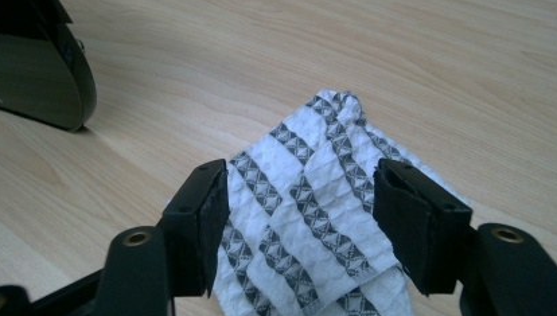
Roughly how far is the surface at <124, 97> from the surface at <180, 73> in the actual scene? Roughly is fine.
Best guess: 5 cm.
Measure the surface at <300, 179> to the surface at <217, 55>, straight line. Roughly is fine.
About 15 cm, straight-line.
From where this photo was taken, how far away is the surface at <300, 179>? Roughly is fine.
Estimated at 17 cm.
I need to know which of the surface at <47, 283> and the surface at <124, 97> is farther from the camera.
The surface at <124, 97>, it's more distant.
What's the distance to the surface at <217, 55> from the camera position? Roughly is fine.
Looks like 26 cm.
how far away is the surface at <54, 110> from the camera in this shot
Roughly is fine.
Close to 21 cm.
